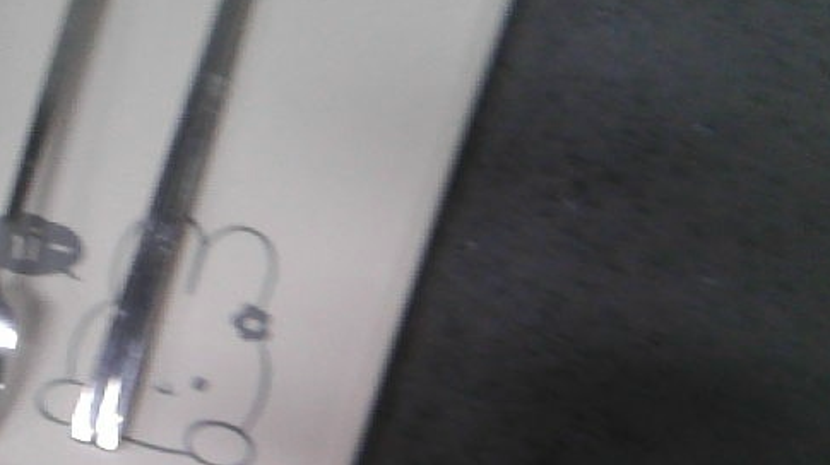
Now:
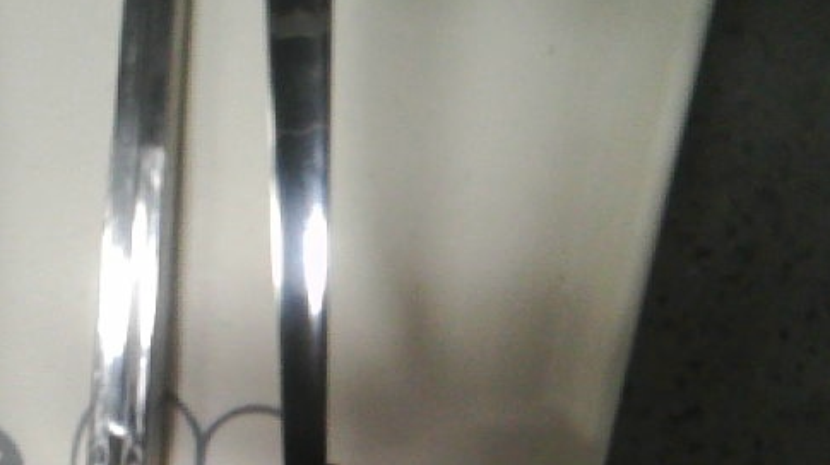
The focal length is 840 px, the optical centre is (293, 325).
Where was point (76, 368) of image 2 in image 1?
[134, 196]
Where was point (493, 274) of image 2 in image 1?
[381, 168]
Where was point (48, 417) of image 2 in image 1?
[109, 225]
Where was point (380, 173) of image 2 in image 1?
[331, 110]
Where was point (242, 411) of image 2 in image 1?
[234, 229]
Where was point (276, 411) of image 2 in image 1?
[252, 232]
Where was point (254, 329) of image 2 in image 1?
[248, 184]
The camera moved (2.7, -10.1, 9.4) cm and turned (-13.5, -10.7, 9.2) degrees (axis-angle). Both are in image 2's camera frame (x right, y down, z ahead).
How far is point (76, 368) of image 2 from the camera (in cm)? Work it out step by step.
Match in image 1: (134, 196)
Lens distortion: small
Without the rotation = (134, 196) rotated by (13.5, 10.7, -9.2) degrees = (252, 3)
Parallax in y = 3 - 368 = -365 px
Pixels from centre = 3 - 325 = -322 px
Depth = (focal length · move down - pixels from centre · move ahead) / parallax = (840 · (-10.1) - (-322) · 9.4) / (-365) = (-8484 - (-3026.8)) / (-365) = -5457.2 / (-365) = 15.0 cm
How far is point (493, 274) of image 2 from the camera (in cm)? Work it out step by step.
Match in image 1: (381, 168)
Lens distortion: small
Without the rotation = (381, 168) rotated by (13.5, 10.7, -9.2) degrees = (512, -88)
Parallax in y = -88 - 274 = -362 px
Pixels from centre = -88 - 325 = -413 px
Depth = (focal length · move down - pixels from centre · move ahead) / parallax = (840 · (-10.1) - (-413) · 9.4) / (-362) = (-8484 - (-3882.2)) / (-362) = -4601.8 / (-362) = 12.7 cm
